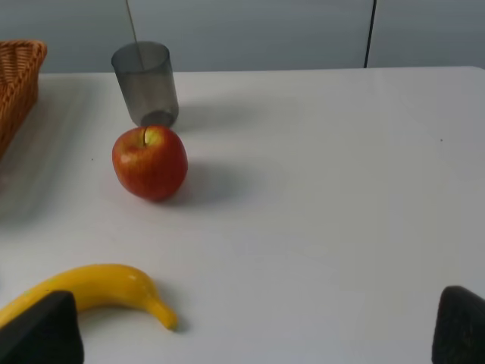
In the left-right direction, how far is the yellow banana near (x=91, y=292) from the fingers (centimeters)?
13.2 cm to the left

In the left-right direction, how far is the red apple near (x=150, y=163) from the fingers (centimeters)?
9.5 cm to the left

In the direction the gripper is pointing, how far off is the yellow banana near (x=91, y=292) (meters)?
0.231 m

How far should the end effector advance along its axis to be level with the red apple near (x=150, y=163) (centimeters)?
33.6 cm

